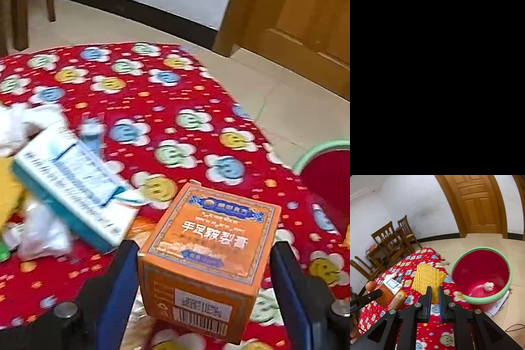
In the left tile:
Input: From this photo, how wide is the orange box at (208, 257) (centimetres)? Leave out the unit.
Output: 4.4
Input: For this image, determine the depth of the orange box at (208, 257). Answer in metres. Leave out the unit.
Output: 0.108
